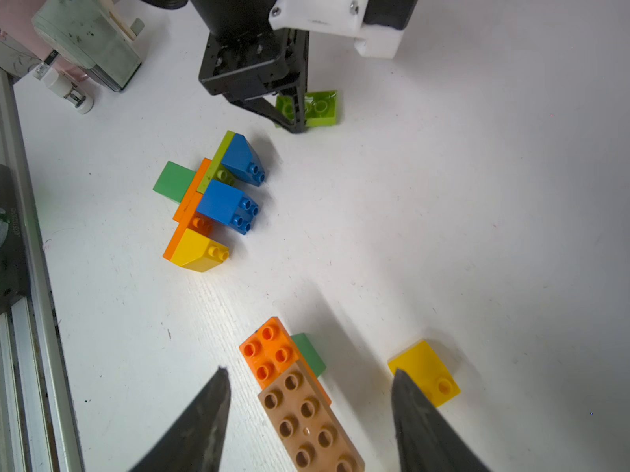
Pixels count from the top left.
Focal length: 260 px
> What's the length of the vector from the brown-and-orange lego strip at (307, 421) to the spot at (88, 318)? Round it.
10 inches
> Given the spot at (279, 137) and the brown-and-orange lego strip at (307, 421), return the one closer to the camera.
the brown-and-orange lego strip at (307, 421)
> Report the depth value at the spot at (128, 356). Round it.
10 inches
